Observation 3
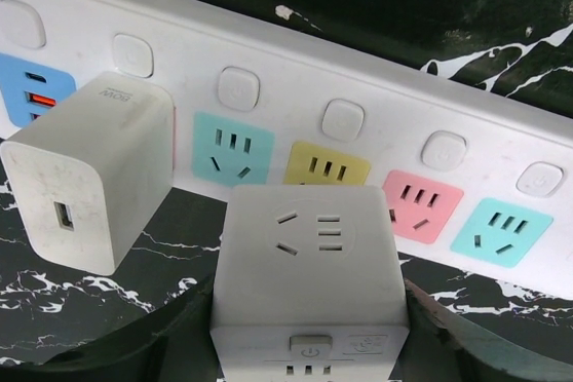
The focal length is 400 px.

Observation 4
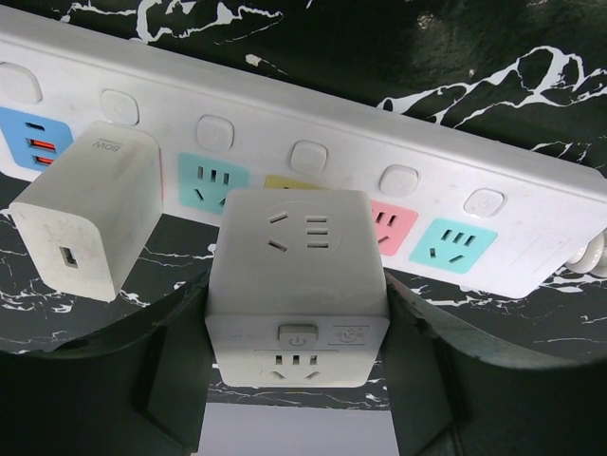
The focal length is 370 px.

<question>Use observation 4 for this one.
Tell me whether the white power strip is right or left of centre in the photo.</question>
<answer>right</answer>
